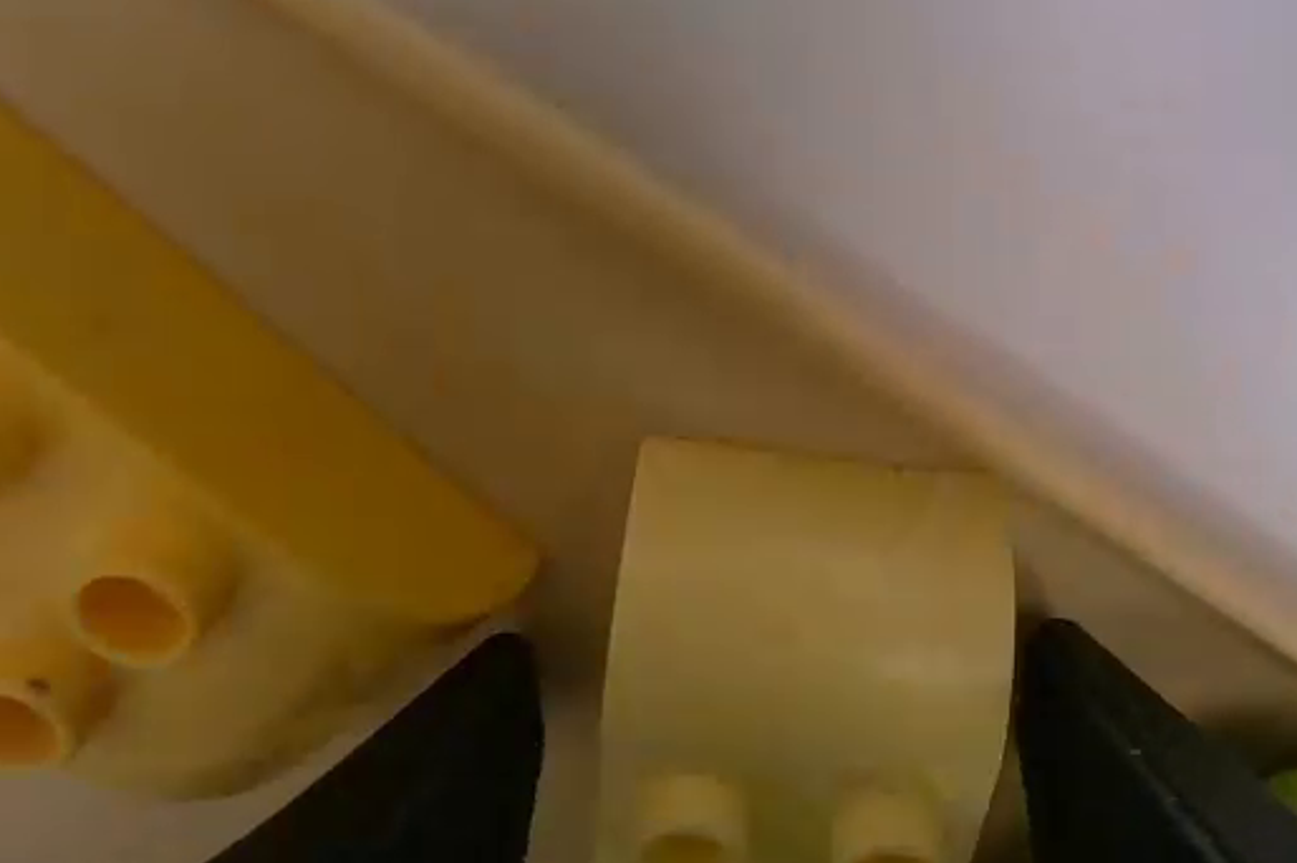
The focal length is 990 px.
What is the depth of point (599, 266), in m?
0.081
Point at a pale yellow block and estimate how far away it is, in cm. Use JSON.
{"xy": [811, 604], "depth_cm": 7.4}
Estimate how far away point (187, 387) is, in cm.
7.3
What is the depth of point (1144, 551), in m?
0.089
